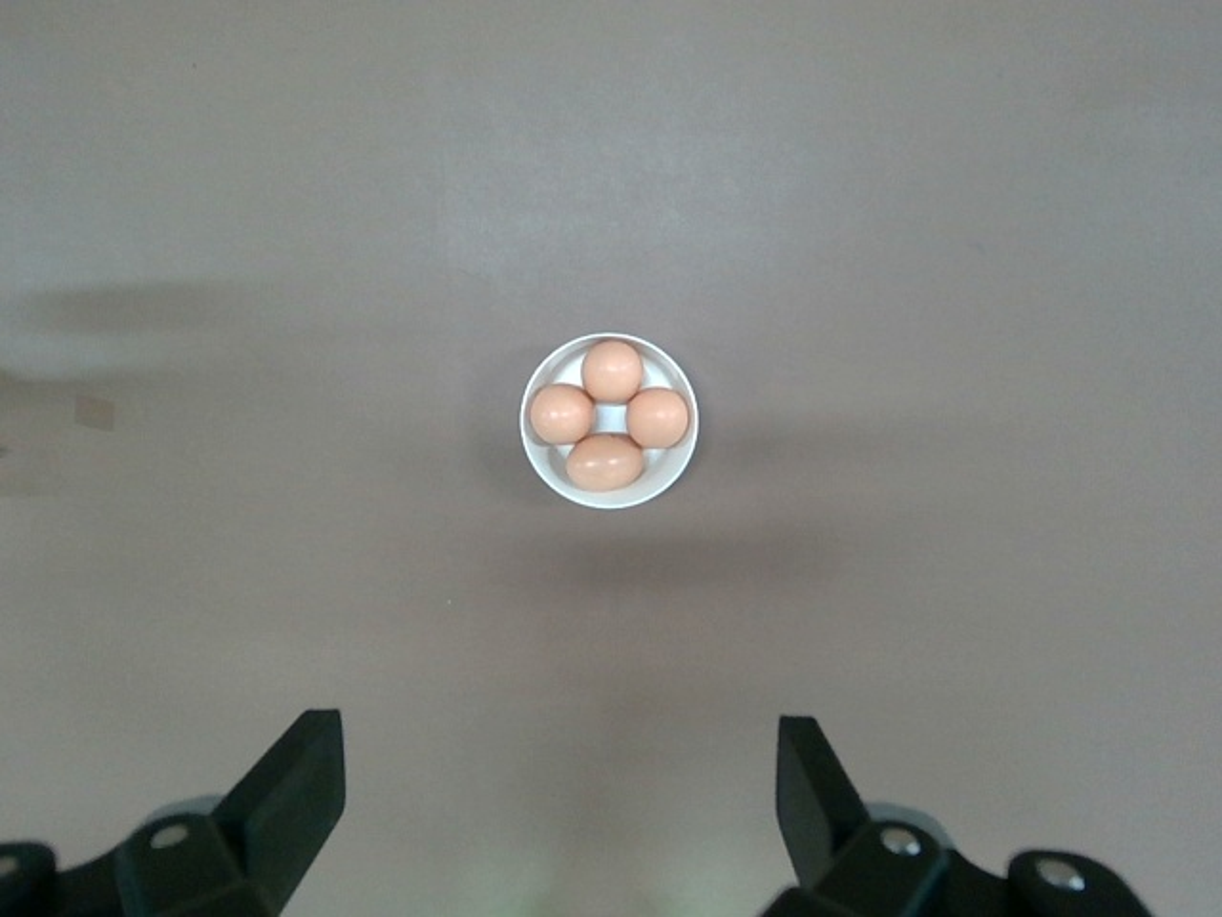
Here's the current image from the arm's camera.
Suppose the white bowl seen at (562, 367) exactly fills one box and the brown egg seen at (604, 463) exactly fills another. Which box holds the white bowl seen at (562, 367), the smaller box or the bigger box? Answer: the bigger box
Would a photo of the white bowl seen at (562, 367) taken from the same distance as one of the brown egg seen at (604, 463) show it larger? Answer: yes
